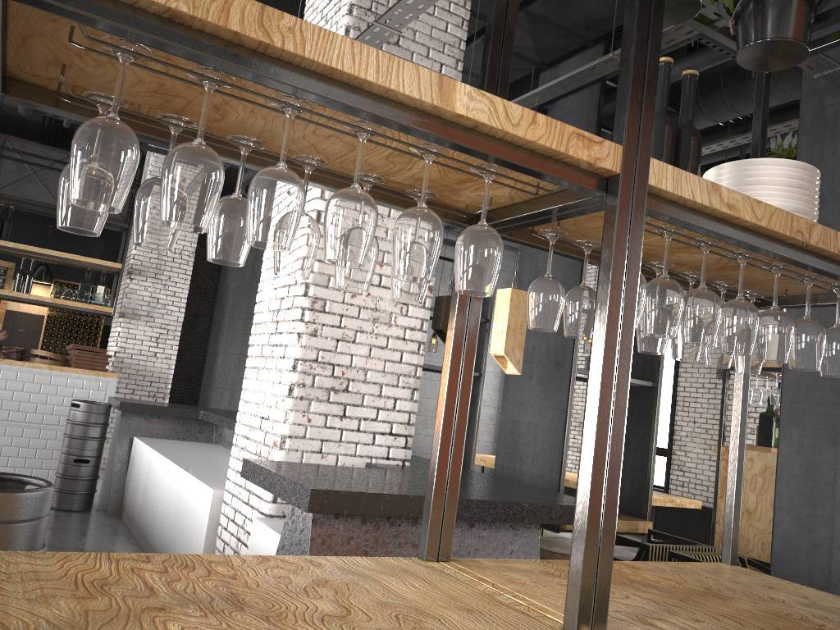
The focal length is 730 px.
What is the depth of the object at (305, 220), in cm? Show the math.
Edges: (305, 154), (276, 275)
Real size ≈ 27.7 cm
Size in the image = √((305 − 276)² + (275 − 154)²) = 124 px
Depth = focal length × real size / size in the image = 730 × 27.7 / 124 = 163.1 cm
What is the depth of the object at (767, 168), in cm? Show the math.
Edges: (702, 175), (819, 171)
Real size ≈ 36.5 cm
Size in the image = √((819 − 702)² + (175 − 171)²) = 117 px
Depth = focal length × real size / size in the image = 730 × 36.5 / 117 = 227.7 cm
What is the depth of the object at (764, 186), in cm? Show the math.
Edges: (710, 180), (819, 191)
Real size ≈ 34.2 cm
Size in the image = √((819 − 710)² + (191 − 180)²) = 110 px
Depth = focal length × real size / size in the image = 730 × 34.2 / 110 = 227.0 cm
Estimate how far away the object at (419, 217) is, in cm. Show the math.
Edges: (430, 149), (411, 282)
Real size ≈ 26.7 cm
Size in the image = √((430 − 411)² + (282 − 149)²) = 134 px
Depth = focal length × real size / size in the image = 730 × 26.7 / 134 = 145.5 cm
